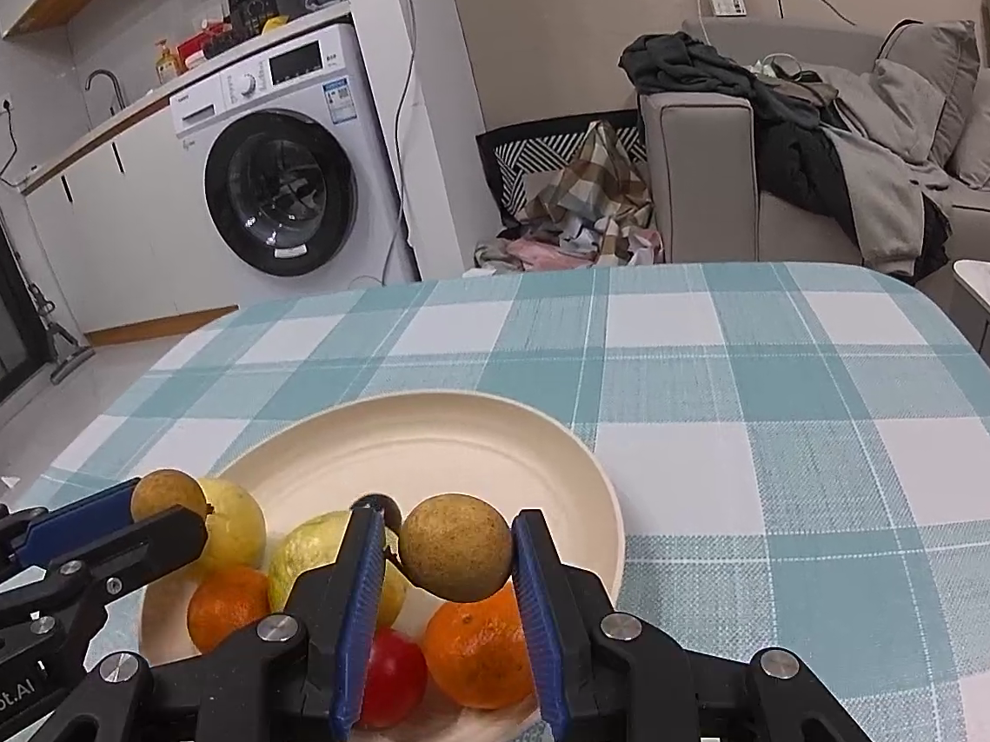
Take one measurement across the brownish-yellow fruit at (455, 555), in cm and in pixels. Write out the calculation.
Physical size ≈ 2.5 cm
Endpoints: (455, 493), (455, 601)
Apparent size = 601 − 493 = 108 px
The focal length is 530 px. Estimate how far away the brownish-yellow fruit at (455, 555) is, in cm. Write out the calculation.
Depth = focal length × physical size ÷ apparent size = 530 × 2.5 ÷ 108 = 12.3 cm
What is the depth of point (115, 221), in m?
1.75
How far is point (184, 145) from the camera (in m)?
1.43
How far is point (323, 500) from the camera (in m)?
0.26
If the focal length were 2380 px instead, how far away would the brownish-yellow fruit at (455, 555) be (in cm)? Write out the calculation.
Depth = focal length × physical size ÷ apparent size = 2380 × 2.5 ÷ 108 = 55.1 cm
